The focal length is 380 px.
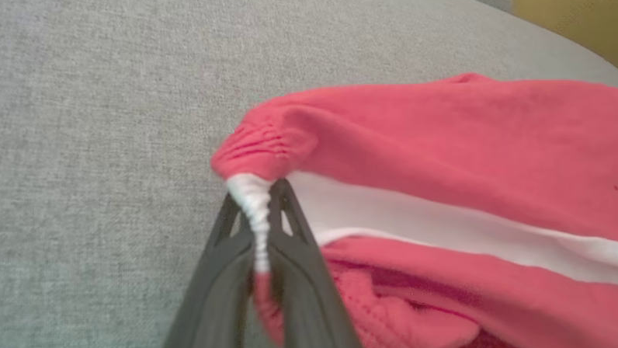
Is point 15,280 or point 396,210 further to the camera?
point 396,210

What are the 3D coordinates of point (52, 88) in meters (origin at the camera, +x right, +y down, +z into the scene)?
(-0.089, -0.030, 0.120)

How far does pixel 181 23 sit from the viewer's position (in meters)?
0.166

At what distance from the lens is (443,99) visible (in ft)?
0.553

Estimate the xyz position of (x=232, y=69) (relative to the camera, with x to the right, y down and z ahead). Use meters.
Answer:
(-0.034, -0.047, 0.165)

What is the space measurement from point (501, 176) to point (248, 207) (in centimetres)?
12.7

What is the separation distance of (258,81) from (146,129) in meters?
0.058

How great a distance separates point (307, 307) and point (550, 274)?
0.121 m

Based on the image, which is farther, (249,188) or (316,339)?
(249,188)

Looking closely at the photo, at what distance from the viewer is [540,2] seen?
2.172ft

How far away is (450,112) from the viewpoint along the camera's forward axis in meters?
0.170

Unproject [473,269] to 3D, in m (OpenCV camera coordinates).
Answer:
(0.048, 0.028, 0.120)

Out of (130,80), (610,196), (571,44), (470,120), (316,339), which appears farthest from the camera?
(571,44)

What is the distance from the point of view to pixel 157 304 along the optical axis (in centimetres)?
10.6

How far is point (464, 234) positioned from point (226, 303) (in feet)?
0.318

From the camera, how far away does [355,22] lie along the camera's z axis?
238 millimetres

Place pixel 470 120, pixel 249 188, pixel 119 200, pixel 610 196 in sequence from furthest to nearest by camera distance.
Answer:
pixel 610 196 > pixel 470 120 > pixel 119 200 > pixel 249 188

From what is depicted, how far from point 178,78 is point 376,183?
0.088 m

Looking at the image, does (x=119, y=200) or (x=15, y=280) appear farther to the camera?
(x=119, y=200)

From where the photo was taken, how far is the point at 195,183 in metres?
0.129

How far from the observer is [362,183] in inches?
4.96

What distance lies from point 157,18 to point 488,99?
0.156m

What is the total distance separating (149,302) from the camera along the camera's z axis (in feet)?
0.346
